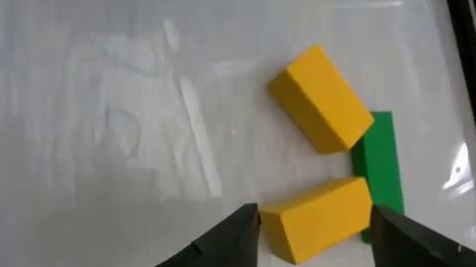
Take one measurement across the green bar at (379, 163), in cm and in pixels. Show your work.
Actual size: about 3.1 cm
Edge pixels: (353, 167), (397, 161)
Size in pixels = sqrt((397 - 353)^2 + (167 - 161)^2) = 44 px
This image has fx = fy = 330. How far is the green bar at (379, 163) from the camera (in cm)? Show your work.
Distance = focal length * actual size / size in pixels = 330 * 3.1 / 44 = 23.2 cm
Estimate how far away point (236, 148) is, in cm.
19.1
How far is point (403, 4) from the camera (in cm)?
26.4
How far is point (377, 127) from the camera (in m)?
0.219
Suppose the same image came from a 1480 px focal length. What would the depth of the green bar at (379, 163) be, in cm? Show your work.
Distance = focal length * actual size / size in pixels = 1480 * 3.1 / 44 = 104.3 cm
